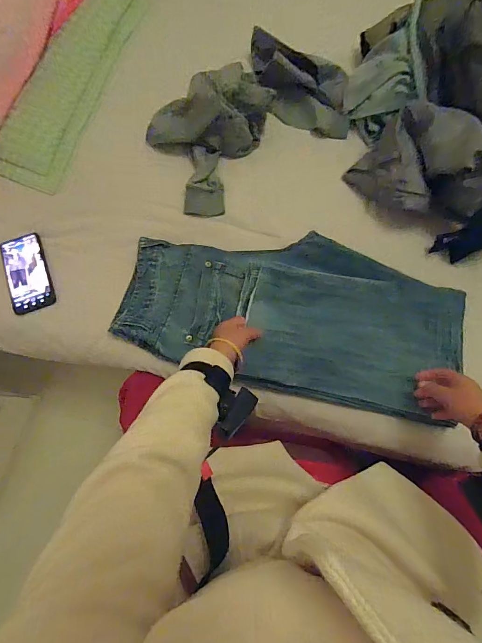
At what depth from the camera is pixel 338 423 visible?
627 millimetres

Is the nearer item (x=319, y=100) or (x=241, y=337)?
(x=241, y=337)

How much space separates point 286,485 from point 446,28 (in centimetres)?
78.0

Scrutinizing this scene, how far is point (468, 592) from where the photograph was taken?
46.8 centimetres

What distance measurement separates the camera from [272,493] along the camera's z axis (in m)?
0.508

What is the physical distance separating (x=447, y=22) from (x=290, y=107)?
0.291 meters

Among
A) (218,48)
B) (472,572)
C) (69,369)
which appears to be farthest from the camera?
(69,369)

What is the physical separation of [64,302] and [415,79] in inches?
30.24

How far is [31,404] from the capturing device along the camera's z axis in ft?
3.610

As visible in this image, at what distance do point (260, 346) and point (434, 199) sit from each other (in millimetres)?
406

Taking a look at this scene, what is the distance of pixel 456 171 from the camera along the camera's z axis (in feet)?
1.975

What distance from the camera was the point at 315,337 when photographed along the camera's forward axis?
628 millimetres

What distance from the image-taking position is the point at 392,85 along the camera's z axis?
68.1 centimetres

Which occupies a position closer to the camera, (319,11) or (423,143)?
(423,143)

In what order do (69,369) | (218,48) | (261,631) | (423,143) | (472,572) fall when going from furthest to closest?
(69,369), (218,48), (423,143), (472,572), (261,631)

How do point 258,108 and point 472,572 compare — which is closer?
point 472,572

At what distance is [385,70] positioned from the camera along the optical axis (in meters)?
0.685

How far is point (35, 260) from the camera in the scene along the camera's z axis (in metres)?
0.698

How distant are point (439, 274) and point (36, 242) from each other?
0.788 metres

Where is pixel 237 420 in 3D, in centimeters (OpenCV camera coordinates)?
(-0.5, 13.4, 48.7)

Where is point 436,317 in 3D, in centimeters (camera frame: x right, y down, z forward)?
(33.7, -0.6, 62.3)

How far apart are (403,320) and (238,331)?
0.293 metres

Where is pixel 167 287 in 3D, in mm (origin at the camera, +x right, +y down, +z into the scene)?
(-129, -59, 635)
